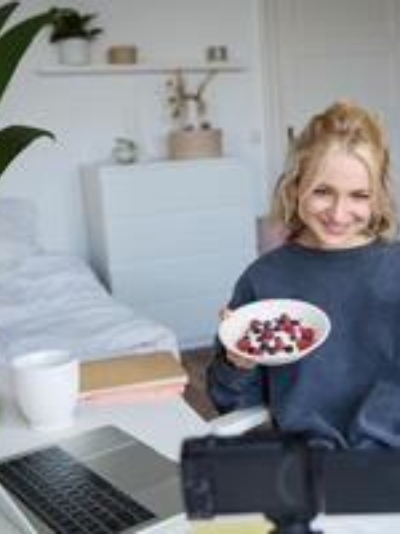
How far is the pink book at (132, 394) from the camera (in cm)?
123.8
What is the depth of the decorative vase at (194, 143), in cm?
376.4
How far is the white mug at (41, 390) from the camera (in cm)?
111.1
